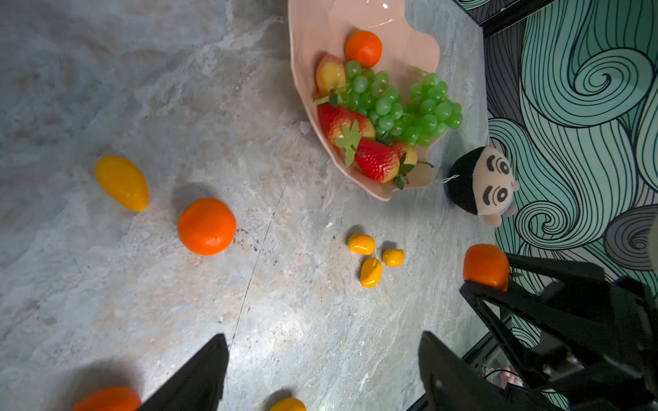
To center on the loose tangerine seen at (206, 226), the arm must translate left.
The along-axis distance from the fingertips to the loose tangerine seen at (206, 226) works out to 9.0 cm.
